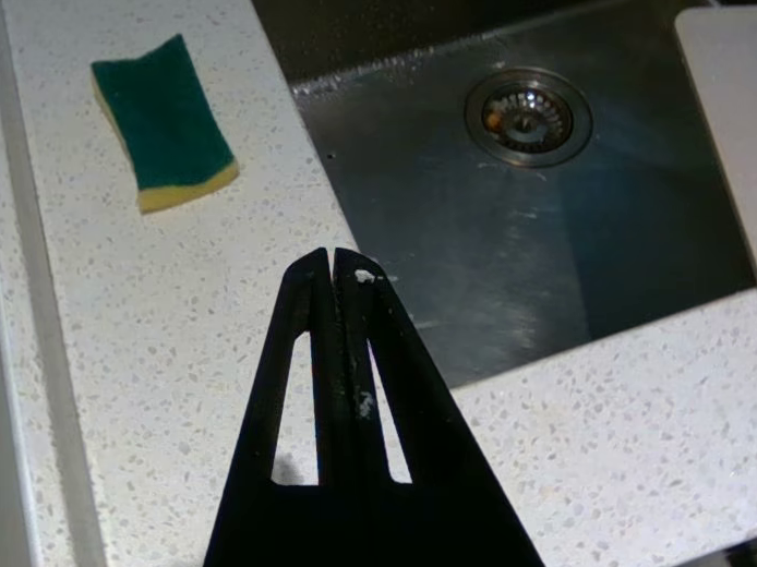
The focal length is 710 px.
(1) Estimate the green-and-yellow sponge seen at x=164, y=122's real width, not how big it looks in the image.
a) 4.1 in
b) 2.0 in
Solution: b
(2) What is the distance between the camera and the green-and-yellow sponge seen at x=164, y=122?
a) 123.9 in
b) 61.5 in
c) 15.1 in
d) 30.5 in
Solution: c
